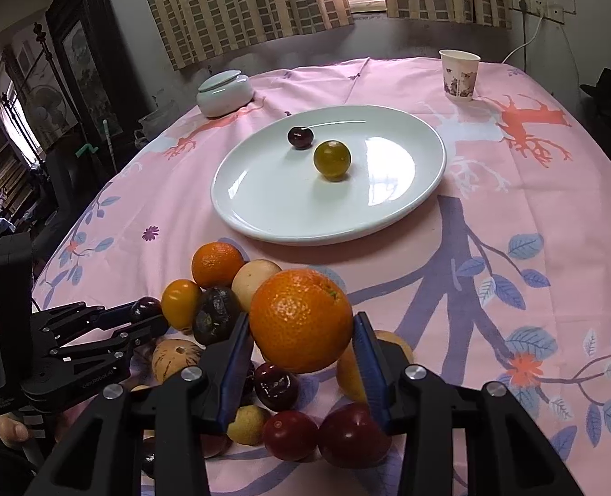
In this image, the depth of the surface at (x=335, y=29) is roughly 35 inches.
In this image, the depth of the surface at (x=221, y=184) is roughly 12 inches.
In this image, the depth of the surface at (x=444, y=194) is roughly 10 inches.
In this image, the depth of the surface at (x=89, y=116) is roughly 51 inches.
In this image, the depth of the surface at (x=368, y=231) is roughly 8 inches.
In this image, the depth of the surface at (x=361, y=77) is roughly 20 inches.
